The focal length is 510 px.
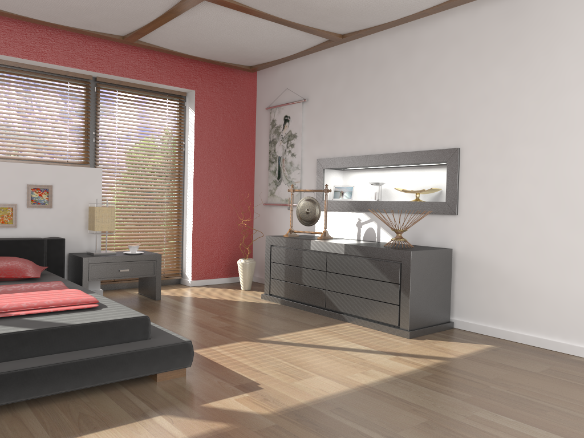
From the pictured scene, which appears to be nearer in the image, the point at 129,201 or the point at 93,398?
the point at 93,398

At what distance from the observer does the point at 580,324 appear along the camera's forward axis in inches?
125

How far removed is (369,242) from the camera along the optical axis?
421 centimetres

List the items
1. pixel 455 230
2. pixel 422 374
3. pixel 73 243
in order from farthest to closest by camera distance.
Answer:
pixel 73 243, pixel 455 230, pixel 422 374

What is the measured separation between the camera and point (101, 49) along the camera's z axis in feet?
15.6

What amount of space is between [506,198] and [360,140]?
1502 mm

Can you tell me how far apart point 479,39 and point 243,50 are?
2.08m

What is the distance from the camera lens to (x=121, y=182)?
5117 millimetres

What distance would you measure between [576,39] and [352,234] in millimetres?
2335

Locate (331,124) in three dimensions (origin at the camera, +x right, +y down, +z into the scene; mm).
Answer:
(386, -925, 4926)

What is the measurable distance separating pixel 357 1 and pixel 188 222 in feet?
9.79

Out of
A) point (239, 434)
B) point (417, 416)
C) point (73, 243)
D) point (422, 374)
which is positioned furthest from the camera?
point (73, 243)

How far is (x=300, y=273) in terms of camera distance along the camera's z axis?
4419 mm

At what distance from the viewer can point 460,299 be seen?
3833 mm

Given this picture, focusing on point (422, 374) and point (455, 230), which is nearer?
point (422, 374)

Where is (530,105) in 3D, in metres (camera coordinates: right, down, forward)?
(1.62, -0.77, 3.43)

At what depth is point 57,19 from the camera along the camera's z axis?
407cm

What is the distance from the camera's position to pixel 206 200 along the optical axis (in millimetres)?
5530

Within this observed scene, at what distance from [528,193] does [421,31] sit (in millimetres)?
1613

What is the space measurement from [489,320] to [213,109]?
139 inches

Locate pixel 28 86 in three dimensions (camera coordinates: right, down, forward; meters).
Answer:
(-2.40, -1.21, 4.60)

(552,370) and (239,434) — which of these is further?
(552,370)

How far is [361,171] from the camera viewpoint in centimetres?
496
